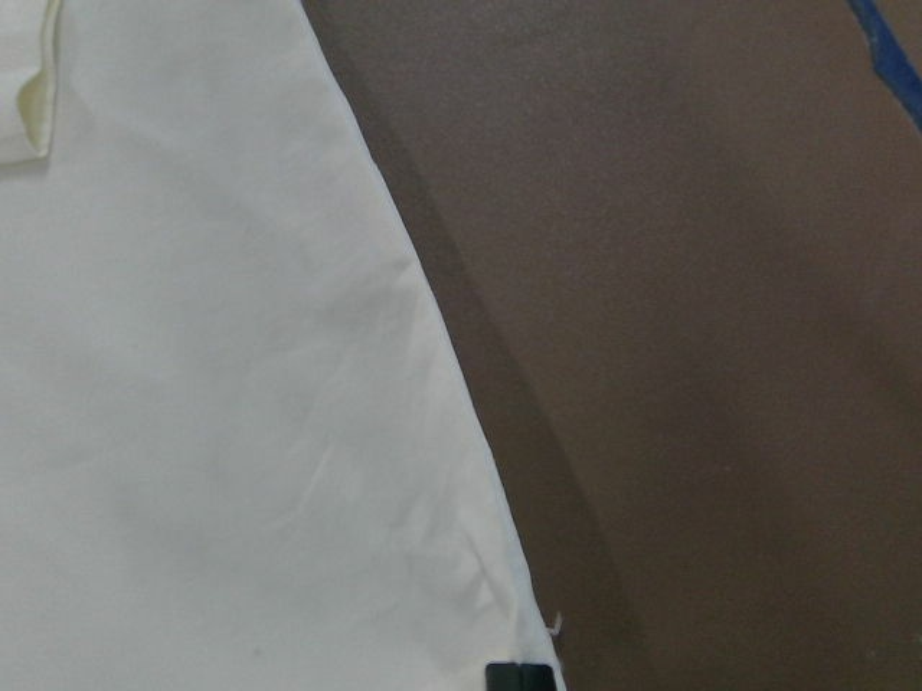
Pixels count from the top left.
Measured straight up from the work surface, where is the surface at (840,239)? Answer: approx. 0.0cm
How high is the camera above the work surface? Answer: approx. 18.1cm
